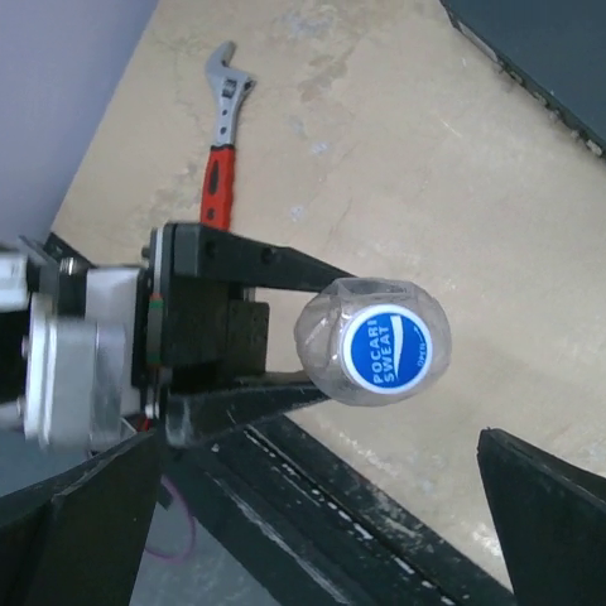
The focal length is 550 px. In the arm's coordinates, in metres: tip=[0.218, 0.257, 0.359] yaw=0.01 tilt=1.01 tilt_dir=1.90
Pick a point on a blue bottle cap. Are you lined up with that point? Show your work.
Blue bottle cap: at (388, 352)
Spot straight below the gripper: (510, 425)
Offset right in the picture ≈ 0.007 m (measured parallel to the ground, though from here the point appears left of the landing spot)
Offset up in the picture ≈ 0.028 m
Picture right, in the arm's axes = (cos(yaw), sin(yaw)) = (cos(0.01), sin(0.01)) = (1.000, 0.010)
Picture up, in the arm's axes = (-sin(yaw), cos(yaw)) = (-0.010, 1.000)
Move = offset right * picture right + offset up * picture up = 0.007 * (1.000, 0.010) + 0.028 * (-0.010, 1.000) = (0.007, 0.028) m
Goal = tip + move = (0.218, 0.257) + (0.007, 0.028) = (0.225, 0.285) m
Distance to move = sqrt(0.007^2 + 0.028^2) = 0.029 m
Lined up (within 0.02 m)? 0.029 >= 0.02, so no
